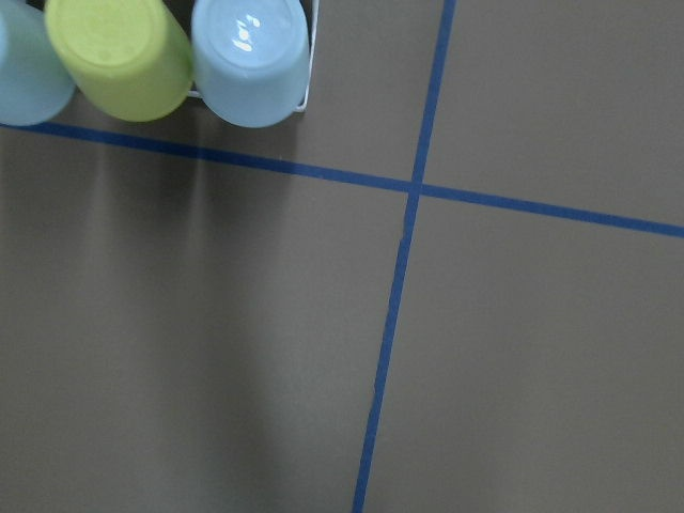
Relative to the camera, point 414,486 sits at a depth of 456 millimeters.
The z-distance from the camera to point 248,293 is 422 millimeters.
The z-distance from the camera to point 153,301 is 416 millimeters.
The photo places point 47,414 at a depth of 420 millimeters.
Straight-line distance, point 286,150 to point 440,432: 287 millimeters.
